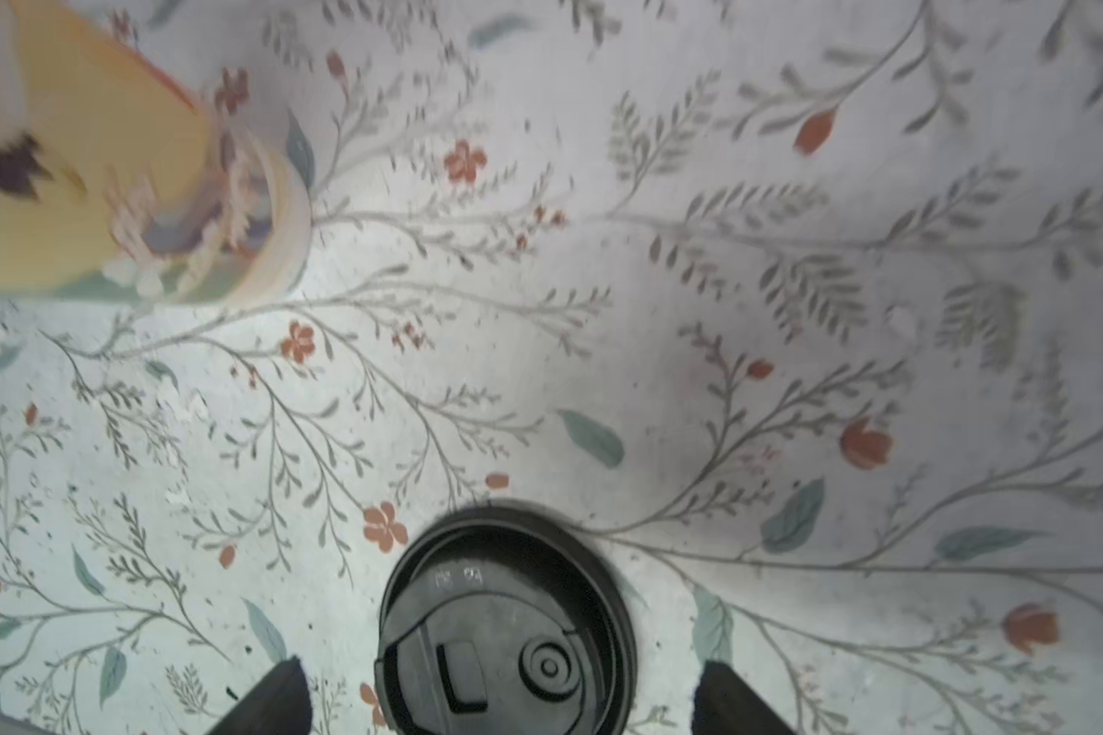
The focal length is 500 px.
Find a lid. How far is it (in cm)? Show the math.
Pixel: (504, 654)
Edges: (379, 637), (636, 662)
Apparent size = √((636 − 379)² + (662 − 637)²) = 258 px
Real size ≈ 8.4 cm
Depth = focal length × real size ÷ apparent size = 500 × 8.4 ÷ 258 = 16.3 cm
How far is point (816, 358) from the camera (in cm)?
13.9
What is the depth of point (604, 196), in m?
0.154
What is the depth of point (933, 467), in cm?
13.2
